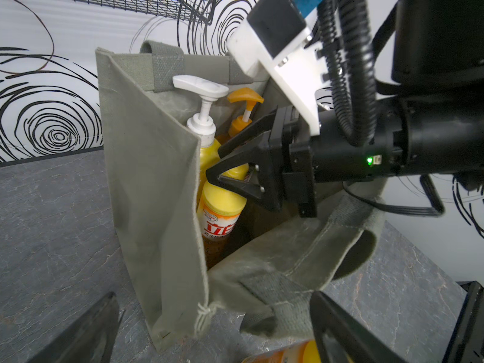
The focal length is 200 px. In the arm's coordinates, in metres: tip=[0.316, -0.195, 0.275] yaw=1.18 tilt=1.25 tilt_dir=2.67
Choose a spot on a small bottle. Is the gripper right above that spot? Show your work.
Small bottle: at (210, 89)
Going straight down, the gripper lands at: (168, 361)
Offset right in the picture ≈ -0.007 m (measured parallel to the ground, though from here the point appears right of the landing spot)
Offset up in the picture ≈ 0.172 m
Picture right, in the arm's axes = (cos(yaw), sin(yaw)) = (cos(1.18), sin(1.18)) = (0.381, 0.925)
Picture up, in the arm's axes = (-sin(yaw), cos(yaw)) = (-0.925, 0.381)
Move = offset right × picture right + offset up × picture up = -0.007 × (0.381, 0.925) + 0.172 × (-0.925, 0.381) = (-0.162, 0.059) m
Goal = tip + move = (0.316, -0.195) + (-0.162, 0.059) = (0.154, -0.136) m
Distance to move = √((-0.162)² + 0.059²) = 0.172 m
Lined up (within 0.02 m)? 0.172 ≥ 0.02, so no
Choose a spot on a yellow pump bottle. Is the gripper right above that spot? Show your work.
Yellow pump bottle: at (246, 95)
Going straight down, the gripper lands at: (168, 361)
Offset right in the picture ≈ 0.044 m
Offset up in the picture ≈ 0.225 m
Picture right, in the arm's axes = (cos(yaw), sin(yaw)) = (cos(1.18), sin(1.18)) = (0.381, 0.925)
Picture up, in the arm's axes = (-sin(yaw), cos(yaw)) = (-0.925, 0.381)
Move = offset right × picture right + offset up × picture up = 0.044 × (0.381, 0.925) + 0.225 × (-0.925, 0.381) = (-0.191, 0.126) m
Goal = tip + move = (0.316, -0.195) + (-0.191, 0.126) = (0.125, -0.069) m
Distance to move = √((-0.191)² + 0.126²) = 0.229 m
Lined up (within 0.02 m)? 0.229 ≥ 0.02, so no
